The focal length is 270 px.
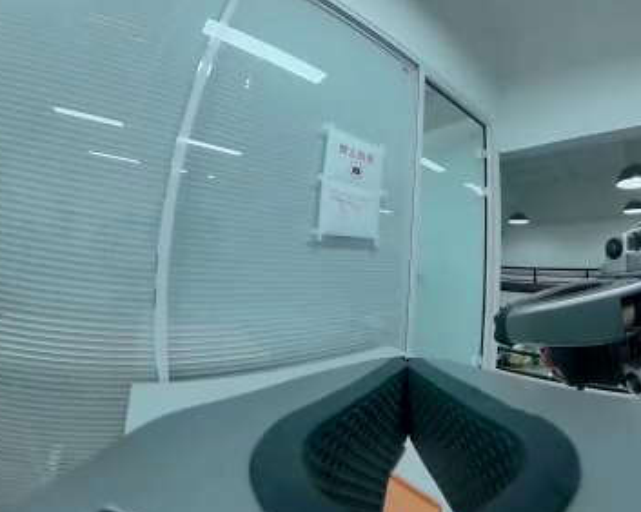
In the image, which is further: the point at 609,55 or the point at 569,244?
the point at 569,244

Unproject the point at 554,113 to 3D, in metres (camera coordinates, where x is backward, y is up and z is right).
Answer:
(-1.431, 1.115, 1.779)

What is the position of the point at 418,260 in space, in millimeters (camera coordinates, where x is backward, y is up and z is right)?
(-1450, -34, 532)

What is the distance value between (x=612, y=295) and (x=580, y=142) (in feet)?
7.57

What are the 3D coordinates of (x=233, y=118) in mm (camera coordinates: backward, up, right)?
(-936, 472, -333)

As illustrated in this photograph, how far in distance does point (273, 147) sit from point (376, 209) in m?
0.54

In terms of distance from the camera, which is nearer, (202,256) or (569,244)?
(202,256)

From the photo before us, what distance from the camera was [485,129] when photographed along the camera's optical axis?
183.5 cm

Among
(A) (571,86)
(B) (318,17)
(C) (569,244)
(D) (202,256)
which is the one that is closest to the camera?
(D) (202,256)

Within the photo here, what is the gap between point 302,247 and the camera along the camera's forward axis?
110.0cm

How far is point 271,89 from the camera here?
988 mm

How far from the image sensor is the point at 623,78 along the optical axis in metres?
0.93

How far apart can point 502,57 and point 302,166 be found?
2.46 m

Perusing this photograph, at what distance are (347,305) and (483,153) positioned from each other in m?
1.72

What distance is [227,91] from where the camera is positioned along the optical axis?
914 millimetres

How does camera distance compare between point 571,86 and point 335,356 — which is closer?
point 335,356

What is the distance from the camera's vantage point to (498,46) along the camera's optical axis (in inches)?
72.94

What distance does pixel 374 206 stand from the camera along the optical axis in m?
1.25

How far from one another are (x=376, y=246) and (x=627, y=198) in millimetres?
6247

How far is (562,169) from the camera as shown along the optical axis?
138.67 inches

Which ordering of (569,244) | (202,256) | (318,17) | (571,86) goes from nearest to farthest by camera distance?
(202,256), (318,17), (571,86), (569,244)

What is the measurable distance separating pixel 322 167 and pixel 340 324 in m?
0.66

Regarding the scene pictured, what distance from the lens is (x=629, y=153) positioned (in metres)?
2.41
